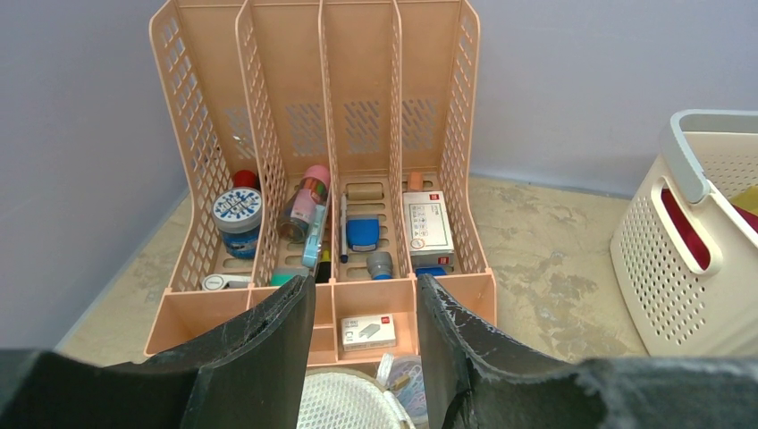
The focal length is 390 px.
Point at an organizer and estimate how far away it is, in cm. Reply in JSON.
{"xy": [343, 75], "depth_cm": 48.6}
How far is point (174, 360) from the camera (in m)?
0.067
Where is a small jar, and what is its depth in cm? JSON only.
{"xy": [238, 206], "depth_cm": 47.2}
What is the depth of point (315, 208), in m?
0.509
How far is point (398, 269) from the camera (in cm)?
48.8
